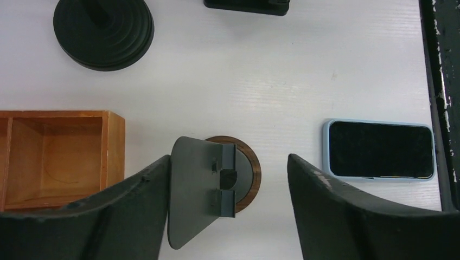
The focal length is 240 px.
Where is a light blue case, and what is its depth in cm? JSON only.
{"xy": [379, 150], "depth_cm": 29.8}
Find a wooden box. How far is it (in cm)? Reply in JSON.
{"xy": [54, 157], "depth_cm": 26.0}
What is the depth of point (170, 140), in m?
0.28
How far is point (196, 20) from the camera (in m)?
0.30
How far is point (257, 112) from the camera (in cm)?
29.7
